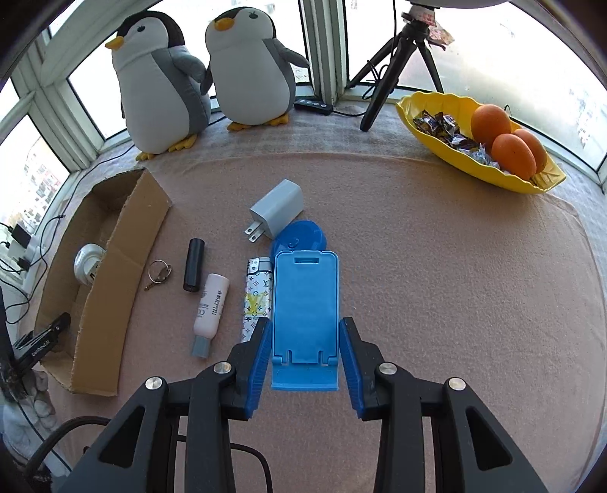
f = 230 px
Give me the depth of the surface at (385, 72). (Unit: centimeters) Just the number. 22.3
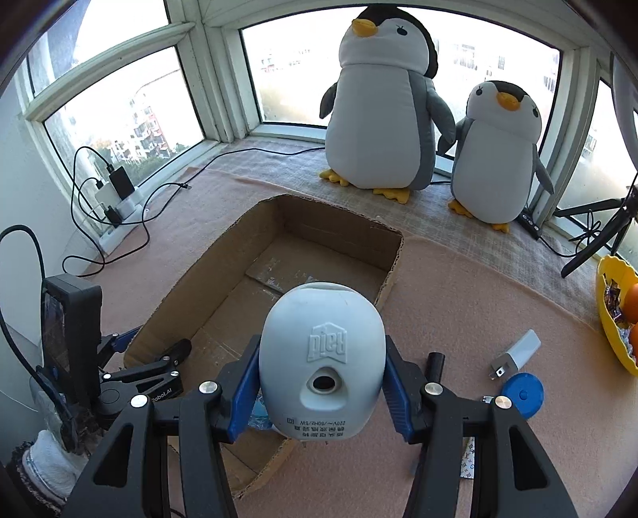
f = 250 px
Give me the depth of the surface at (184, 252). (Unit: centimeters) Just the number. 32.8
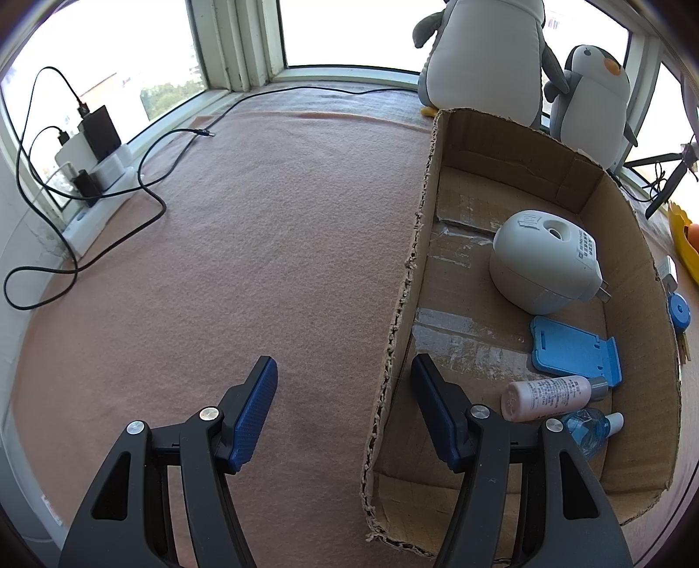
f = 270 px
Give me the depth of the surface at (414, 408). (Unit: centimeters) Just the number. 11.6
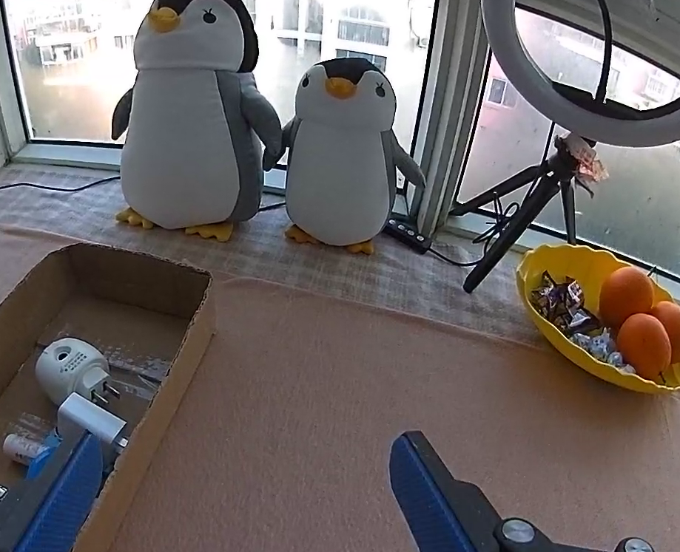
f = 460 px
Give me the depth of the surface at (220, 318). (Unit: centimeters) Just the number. 42.3
